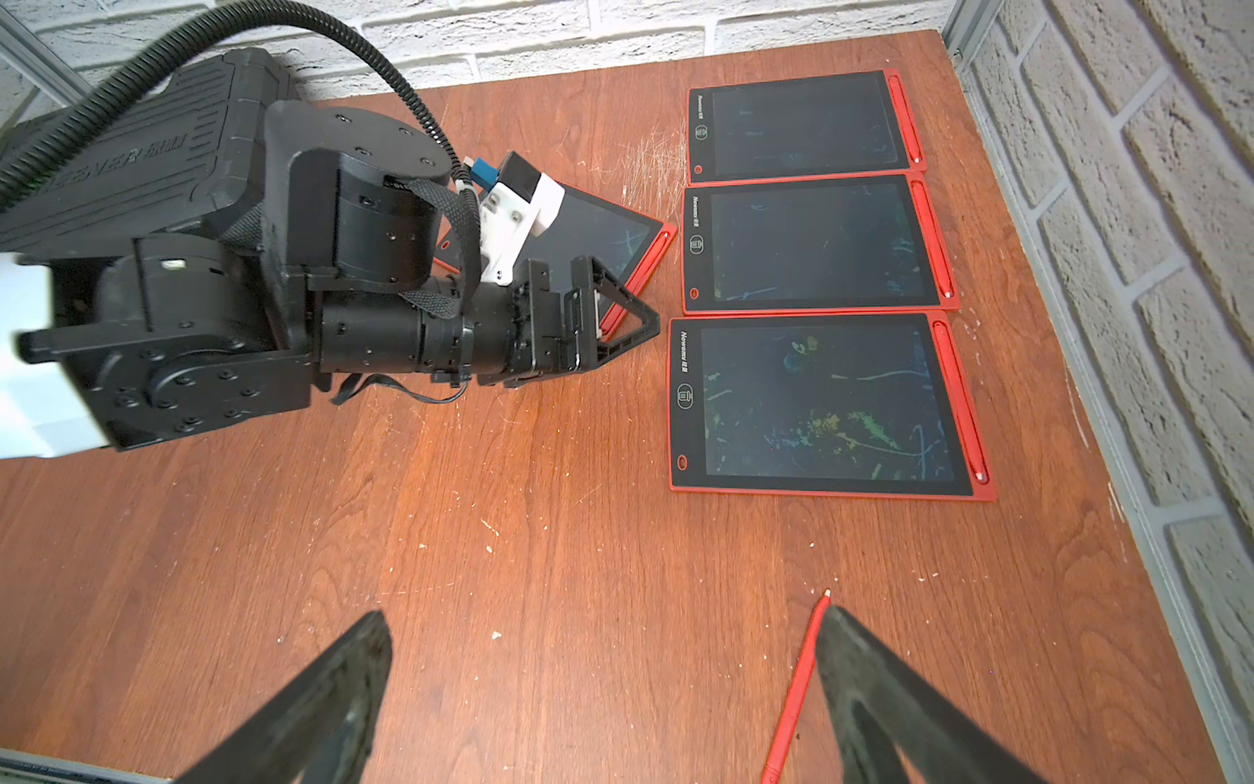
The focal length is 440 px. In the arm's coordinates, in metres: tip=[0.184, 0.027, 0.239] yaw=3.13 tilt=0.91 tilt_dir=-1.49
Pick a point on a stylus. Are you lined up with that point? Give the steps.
Stylus: pixel (947, 352)
Where the gripper would land if lowered vertically: (647, 620)
Offset right in the image ≈ 0.243 m
Offset up in the image ≈ 0.181 m
Image right, in the arm's axes = (cos(yaw), sin(yaw)) = (cos(3.13), sin(3.13)) = (-1.000, 0.012)
Image up, in the arm's axes = (-sin(yaw), cos(yaw)) = (-0.012, -1.000)
Move = offset right × image right + offset up × image up = 0.243 × (-1.000, 0.012) + 0.181 × (-0.012, -1.000) = (-0.245, -0.178) m
New position = tip + move = (0.184, 0.027) + (-0.245, -0.178) = (-0.061, -0.151) m
Length of the move = √((-0.245)² + (-0.178)²) = 0.303 m
Lined up (within 0.02 m)? 0.303 ≥ 0.02, so no
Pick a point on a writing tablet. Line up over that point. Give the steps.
Writing tablet: pixel (825, 246)
Where the gripper would land if lowered vertically: (647, 620)
Offset right in the image ≈ 0.171 m
Offset up in the image ≈ 0.288 m
Image right, in the arm's axes = (cos(yaw), sin(yaw)) = (cos(3.13), sin(3.13)) = (-1.000, 0.012)
Image up, in the arm's axes = (-sin(yaw), cos(yaw)) = (-0.012, -1.000)
Move = offset right × image right + offset up × image up = 0.171 × (-1.000, 0.012) + 0.288 × (-0.012, -1.000) = (-0.174, -0.286) m
New position = tip + move = (0.184, 0.027) + (-0.174, -0.286) = (0.010, -0.259) m
Length of the move = √((-0.174)² + (-0.286)²) = 0.335 m
Lined up already (within 0.02 m)? 0.335 ≥ 0.02, so no
